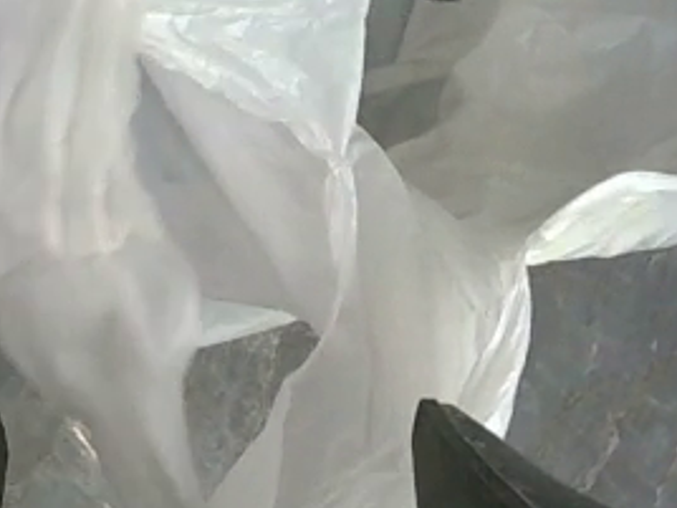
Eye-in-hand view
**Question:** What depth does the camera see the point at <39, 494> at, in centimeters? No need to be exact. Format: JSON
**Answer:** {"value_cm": 34}

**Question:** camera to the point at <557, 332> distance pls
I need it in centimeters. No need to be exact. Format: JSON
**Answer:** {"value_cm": 47}

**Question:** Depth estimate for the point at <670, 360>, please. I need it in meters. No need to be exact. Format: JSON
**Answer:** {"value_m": 0.50}

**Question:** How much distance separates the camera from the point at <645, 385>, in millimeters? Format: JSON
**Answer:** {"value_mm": 494}

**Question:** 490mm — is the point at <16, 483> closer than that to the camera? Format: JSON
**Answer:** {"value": true}

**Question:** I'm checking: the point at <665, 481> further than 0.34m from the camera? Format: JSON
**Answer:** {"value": true}

